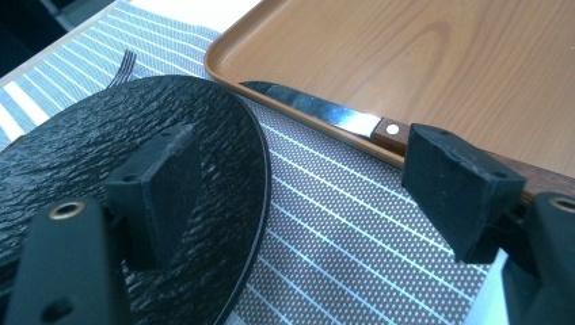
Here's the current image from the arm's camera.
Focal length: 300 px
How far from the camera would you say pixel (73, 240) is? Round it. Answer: roughly 6 centimetres
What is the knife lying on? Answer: The knife is lying on the brown tray, along its edge.
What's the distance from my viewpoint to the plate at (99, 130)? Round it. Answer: roughly 20 centimetres
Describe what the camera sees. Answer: A tabletop setting is seen from above, with a round black plate on a striped, patterned mat and a brown tray beside it. Some cutlery is also in view. Dark gripper fingers reach in from the lower left and right.
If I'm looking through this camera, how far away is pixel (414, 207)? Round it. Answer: roughly 14 centimetres
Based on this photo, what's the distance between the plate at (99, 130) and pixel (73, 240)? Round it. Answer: roughly 17 centimetres
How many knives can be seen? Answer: One knife
